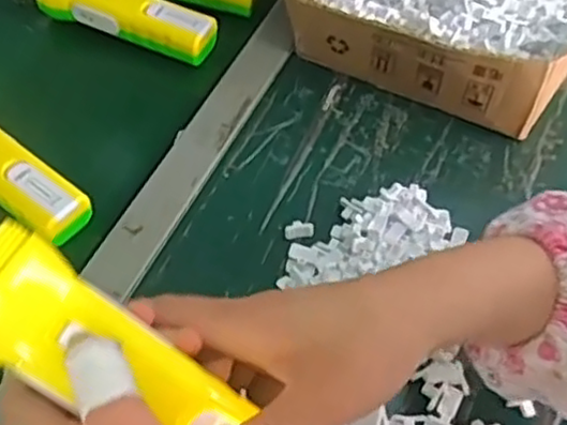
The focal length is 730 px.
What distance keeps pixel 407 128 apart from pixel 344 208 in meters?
0.10

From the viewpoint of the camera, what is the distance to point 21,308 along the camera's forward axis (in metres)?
0.27

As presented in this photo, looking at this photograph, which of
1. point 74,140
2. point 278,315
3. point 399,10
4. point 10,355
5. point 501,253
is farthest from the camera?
point 74,140

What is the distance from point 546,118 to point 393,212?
17.8 cm

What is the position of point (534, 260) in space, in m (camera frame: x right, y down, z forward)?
(0.118, 0.023, 0.350)

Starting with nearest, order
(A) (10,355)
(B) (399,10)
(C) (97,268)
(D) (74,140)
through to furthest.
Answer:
(A) (10,355) → (C) (97,268) → (B) (399,10) → (D) (74,140)

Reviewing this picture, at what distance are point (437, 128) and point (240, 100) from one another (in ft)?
0.54

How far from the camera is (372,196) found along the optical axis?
1.789ft

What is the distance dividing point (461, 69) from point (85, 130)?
546mm

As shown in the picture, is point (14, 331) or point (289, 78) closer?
point (14, 331)

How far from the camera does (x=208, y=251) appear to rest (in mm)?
515

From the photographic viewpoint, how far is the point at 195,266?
0.51 m

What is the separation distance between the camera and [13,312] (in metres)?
0.27

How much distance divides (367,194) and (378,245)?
0.197ft

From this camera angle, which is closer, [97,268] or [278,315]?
[278,315]

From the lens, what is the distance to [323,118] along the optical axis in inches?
23.90

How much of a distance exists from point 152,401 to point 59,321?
0.05m

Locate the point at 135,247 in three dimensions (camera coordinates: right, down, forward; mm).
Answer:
(-108, 26, 524)

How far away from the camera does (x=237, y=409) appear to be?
0.29m

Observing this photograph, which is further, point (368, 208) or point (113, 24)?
point (113, 24)

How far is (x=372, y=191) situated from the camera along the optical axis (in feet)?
1.82

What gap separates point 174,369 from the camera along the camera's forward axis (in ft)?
0.95

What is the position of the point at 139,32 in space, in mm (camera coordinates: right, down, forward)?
(-127, -159, 637)
